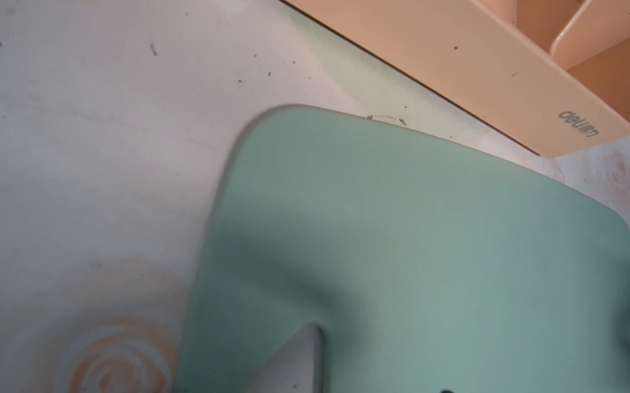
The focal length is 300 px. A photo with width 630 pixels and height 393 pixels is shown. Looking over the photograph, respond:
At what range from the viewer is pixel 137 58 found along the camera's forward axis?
0.11 meters

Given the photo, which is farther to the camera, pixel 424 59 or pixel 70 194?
pixel 424 59

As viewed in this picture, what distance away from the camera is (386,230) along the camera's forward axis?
0.14 meters

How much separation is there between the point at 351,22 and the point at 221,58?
59 millimetres

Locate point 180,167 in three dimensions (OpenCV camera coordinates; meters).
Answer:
(-0.049, -0.009, 0.107)

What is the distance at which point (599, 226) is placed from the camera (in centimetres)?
23.1

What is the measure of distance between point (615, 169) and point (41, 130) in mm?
375

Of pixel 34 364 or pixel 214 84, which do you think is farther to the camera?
pixel 214 84

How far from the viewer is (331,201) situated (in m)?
0.13

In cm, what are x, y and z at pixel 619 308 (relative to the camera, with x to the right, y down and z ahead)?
(22.4, 7.8, 22.4)

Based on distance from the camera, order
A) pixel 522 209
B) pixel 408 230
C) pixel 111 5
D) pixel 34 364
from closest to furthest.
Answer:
1. pixel 34 364
2. pixel 111 5
3. pixel 408 230
4. pixel 522 209

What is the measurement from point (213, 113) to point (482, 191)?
0.15 m

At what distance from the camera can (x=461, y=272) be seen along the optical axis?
0.16 m

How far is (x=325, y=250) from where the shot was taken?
12.5cm

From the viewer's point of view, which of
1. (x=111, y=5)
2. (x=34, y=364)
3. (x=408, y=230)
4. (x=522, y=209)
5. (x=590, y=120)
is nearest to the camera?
(x=34, y=364)

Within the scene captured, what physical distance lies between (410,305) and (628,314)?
0.21 m

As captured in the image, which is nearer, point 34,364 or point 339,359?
point 34,364

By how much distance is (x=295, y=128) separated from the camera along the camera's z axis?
131 millimetres

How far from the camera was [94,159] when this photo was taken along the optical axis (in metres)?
0.10

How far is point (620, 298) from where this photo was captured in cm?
22.7

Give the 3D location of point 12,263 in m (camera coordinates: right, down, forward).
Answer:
(-0.087, 0.018, 0.081)

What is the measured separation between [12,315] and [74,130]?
5.5 centimetres

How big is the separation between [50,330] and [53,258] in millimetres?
20
